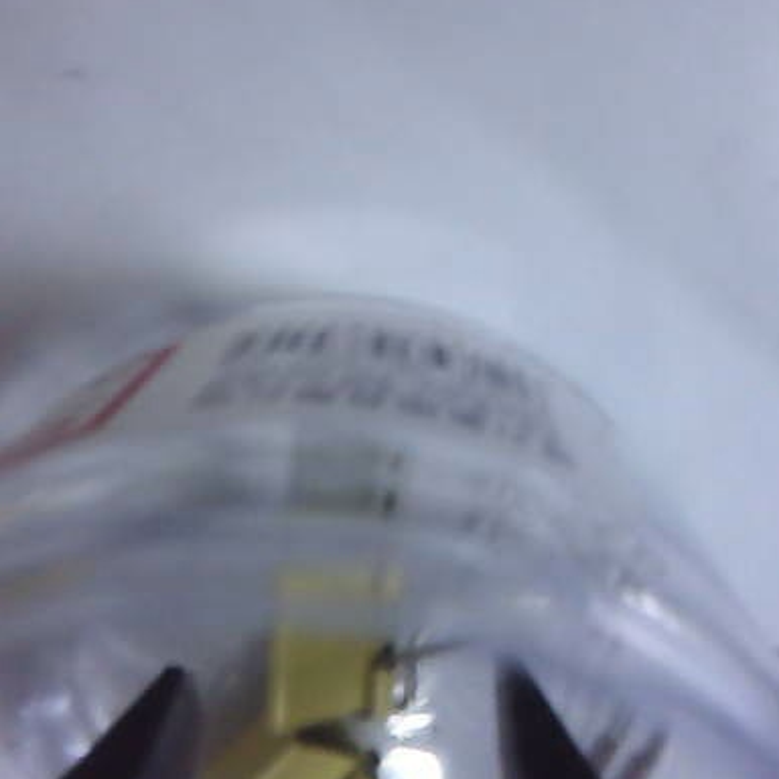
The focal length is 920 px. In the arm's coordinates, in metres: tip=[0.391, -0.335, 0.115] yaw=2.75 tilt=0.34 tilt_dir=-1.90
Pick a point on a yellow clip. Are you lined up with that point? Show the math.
Yellow clip: at (331, 682)
Where the gripper would land: (371, 571)
Gap right in the image: about -0.006 m
Gap up in the image: about -0.015 m
Image right, in the arm's axes = (cos(yaw), sin(yaw)) = (cos(2.75), sin(2.75)) = (-0.924, 0.382)
Image up, in the arm's axes = (-sin(yaw), cos(yaw)) = (-0.382, -0.924)
Move = gap right * image right + gap up * image up = -0.006 * (-0.924, 0.382) + (-0.015) * (-0.382, -0.924) = (0.011, 0.012) m
New position = tip + move = (0.391, -0.335) + (0.011, 0.012) = (0.402, -0.323) m
Distance to move = sqrt(0.011^2 + 0.012^2) = 0.016 m
Lined up (within 0.02 m)? 0.016 < 0.02, so yes
